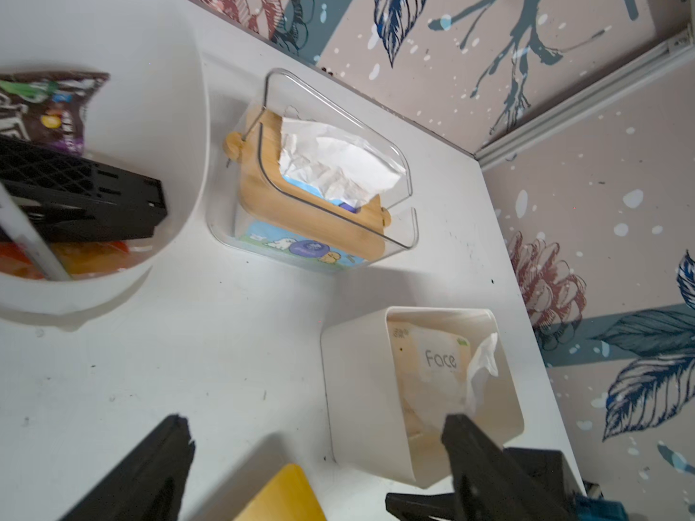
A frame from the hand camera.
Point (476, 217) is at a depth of 74 cm.
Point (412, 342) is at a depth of 34 cm.
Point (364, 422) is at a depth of 28 cm.
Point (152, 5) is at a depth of 13 cm.
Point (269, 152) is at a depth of 28 cm.
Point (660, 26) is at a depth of 65 cm.
